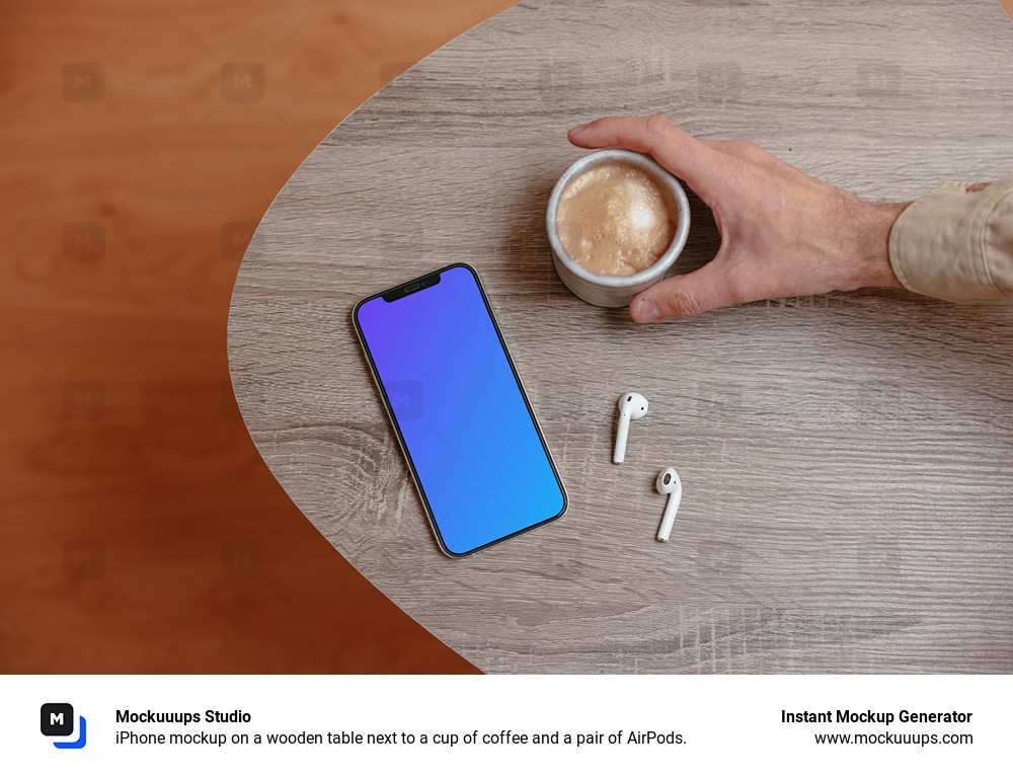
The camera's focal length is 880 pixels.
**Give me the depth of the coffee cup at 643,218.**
425 mm.

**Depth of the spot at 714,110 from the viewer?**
488 mm.

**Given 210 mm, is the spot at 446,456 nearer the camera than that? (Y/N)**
N.

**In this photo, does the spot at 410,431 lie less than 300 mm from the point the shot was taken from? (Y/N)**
N.

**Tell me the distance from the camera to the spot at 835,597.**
465 mm.

